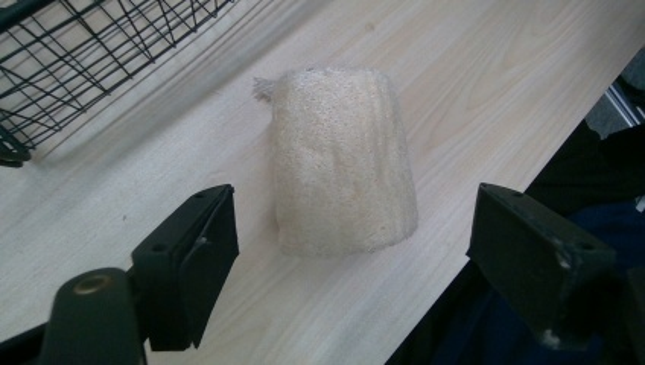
Seen from the camera, the furry cream roll lies at a depth of 130 mm.
The width of the furry cream roll is 58 mm.
